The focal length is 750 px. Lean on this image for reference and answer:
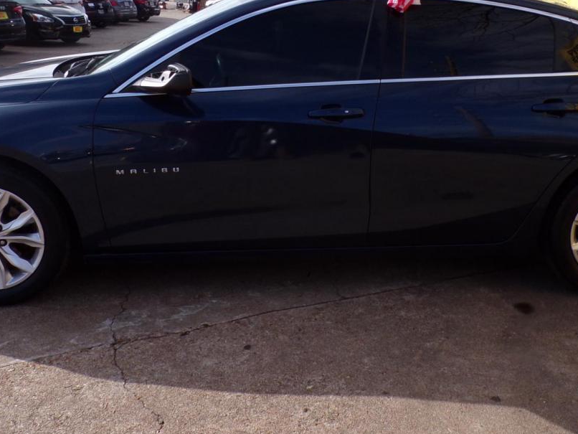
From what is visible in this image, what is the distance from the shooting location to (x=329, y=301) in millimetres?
3944

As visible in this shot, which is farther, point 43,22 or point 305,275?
point 43,22

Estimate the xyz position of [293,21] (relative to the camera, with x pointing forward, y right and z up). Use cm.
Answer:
(376, 2, 99)

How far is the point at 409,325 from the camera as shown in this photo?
3.70 m

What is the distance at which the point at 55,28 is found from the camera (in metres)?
18.4

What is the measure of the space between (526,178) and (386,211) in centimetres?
73

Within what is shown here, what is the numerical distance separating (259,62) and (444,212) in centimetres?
122

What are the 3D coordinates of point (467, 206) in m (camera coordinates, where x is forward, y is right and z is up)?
(3.81, 0.92, 0.05)

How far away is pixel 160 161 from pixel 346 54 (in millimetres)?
1067

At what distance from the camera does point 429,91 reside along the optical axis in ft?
12.2

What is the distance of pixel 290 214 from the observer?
148 inches

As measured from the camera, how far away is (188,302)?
13.0ft

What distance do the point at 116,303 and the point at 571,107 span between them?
8.29 feet

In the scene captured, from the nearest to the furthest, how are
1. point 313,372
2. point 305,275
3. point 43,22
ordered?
point 313,372
point 305,275
point 43,22

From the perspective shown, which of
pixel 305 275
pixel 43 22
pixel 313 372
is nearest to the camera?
pixel 313 372

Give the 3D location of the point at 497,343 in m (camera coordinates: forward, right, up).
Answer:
(3.52, 0.98, -0.59)

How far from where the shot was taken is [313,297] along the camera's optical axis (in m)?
4.00

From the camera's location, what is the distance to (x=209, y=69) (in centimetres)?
373

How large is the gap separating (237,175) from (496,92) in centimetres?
137

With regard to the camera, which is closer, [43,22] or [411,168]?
[411,168]

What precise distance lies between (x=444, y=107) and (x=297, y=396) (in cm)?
158

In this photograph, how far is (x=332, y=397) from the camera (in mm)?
3120

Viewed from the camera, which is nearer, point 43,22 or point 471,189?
point 471,189
